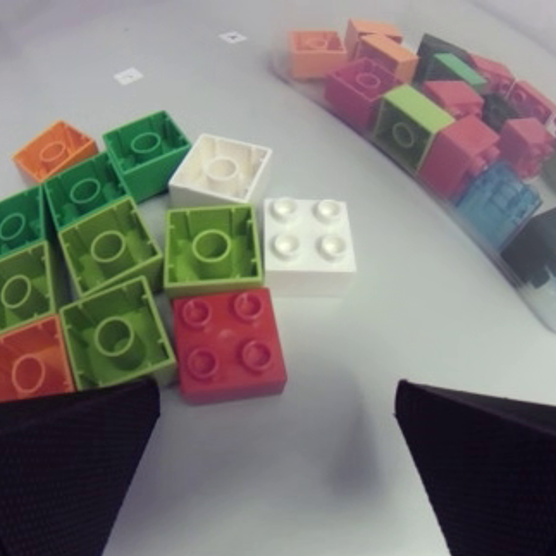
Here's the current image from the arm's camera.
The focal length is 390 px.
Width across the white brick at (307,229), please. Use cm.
My estimate is 3.0 centimeters.
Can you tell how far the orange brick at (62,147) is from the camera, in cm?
The depth is 14.9 centimeters.
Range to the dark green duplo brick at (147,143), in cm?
It's about 15.6 centimeters away.
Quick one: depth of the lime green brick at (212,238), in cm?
Around 13.2 centimeters.
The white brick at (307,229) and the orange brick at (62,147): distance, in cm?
~11.7 centimeters
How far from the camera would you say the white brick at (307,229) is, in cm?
Maybe 13.8 centimeters.
